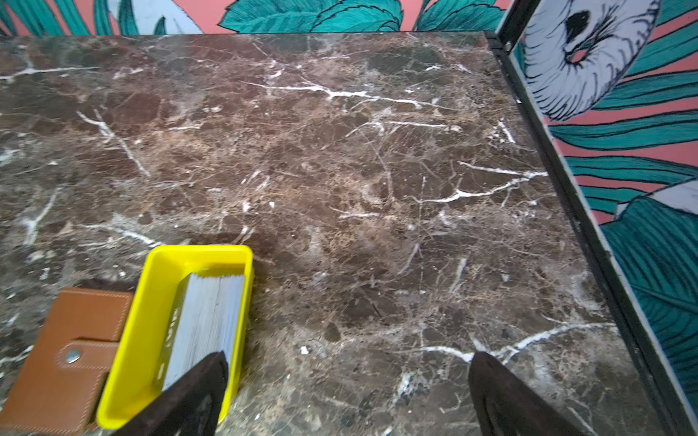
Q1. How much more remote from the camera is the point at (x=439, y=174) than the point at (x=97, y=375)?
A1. Roughly 0.109 m

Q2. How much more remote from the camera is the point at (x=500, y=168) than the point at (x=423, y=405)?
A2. Roughly 0.105 m

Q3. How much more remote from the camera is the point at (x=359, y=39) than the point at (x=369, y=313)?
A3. Roughly 0.179 m

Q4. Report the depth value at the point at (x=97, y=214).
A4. Roughly 0.289 m

